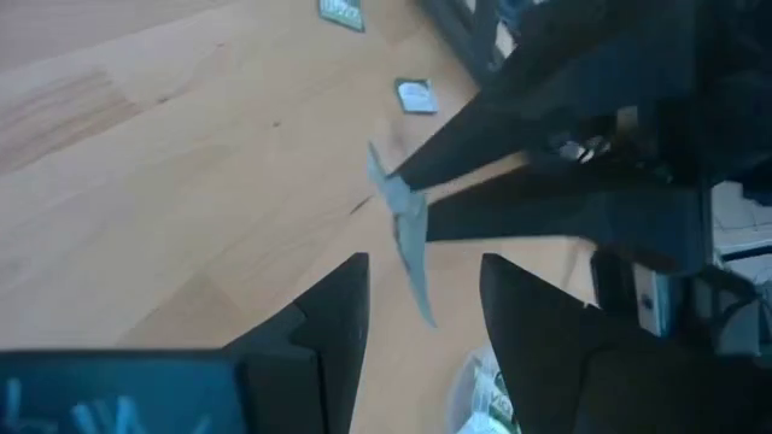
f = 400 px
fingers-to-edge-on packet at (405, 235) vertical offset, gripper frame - 0.4 inches up.
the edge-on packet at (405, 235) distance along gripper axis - 0.3 inches.
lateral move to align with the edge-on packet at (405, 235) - 0.2 inches left.
